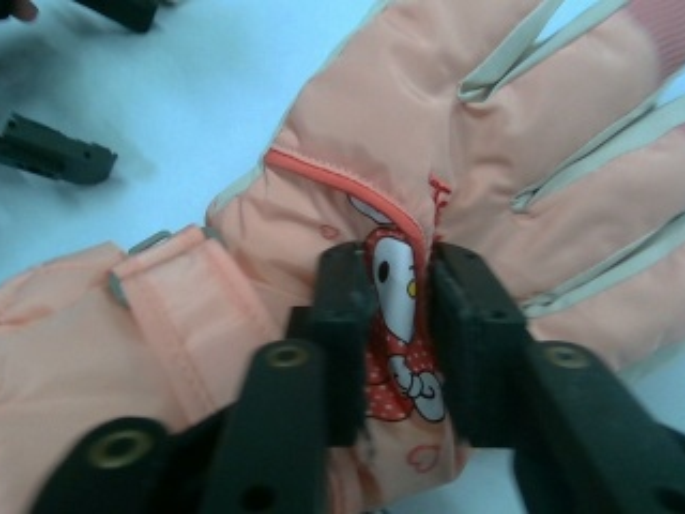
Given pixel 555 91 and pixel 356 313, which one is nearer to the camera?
pixel 356 313

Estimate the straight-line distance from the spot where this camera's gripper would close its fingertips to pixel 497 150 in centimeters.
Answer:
4.3

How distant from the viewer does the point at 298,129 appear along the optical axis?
0.12 metres

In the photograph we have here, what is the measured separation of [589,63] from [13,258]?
231mm

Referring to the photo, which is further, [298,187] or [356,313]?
[298,187]

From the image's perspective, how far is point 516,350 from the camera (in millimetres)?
74

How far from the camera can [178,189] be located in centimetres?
21.0

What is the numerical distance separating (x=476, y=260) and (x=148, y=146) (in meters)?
0.18

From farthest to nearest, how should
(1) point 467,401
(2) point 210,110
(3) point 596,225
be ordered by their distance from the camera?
1. (2) point 210,110
2. (3) point 596,225
3. (1) point 467,401

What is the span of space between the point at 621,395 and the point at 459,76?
8.5 cm

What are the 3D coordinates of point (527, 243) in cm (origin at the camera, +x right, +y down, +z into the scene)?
(4.4, -0.3, 10.8)

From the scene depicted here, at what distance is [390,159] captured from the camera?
11.2 cm

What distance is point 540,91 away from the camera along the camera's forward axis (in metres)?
0.11

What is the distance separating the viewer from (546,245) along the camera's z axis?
0.348 feet

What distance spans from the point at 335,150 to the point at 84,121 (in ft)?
0.58

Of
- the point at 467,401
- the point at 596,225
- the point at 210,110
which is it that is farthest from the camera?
the point at 210,110

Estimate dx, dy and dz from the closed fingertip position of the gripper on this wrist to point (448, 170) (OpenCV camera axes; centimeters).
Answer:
(1.4, -2.8, 0.2)

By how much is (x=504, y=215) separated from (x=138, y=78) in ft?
0.69

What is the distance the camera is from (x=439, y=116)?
0.12m

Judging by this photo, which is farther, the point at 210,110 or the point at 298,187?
the point at 210,110

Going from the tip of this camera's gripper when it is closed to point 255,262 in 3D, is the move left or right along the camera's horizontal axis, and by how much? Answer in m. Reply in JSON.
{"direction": "left", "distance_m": 0.032}

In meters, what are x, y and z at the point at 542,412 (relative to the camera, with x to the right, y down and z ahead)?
(0.027, 0.021, 0.062)

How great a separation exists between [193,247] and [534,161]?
85mm

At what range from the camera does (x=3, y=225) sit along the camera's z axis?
0.705ft

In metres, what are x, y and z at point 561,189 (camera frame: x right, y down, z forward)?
(0.054, -0.017, 0.113)

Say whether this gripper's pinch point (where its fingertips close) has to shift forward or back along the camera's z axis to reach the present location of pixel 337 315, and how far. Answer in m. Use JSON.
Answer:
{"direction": "back", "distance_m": 0.034}

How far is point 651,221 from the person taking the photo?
108 millimetres
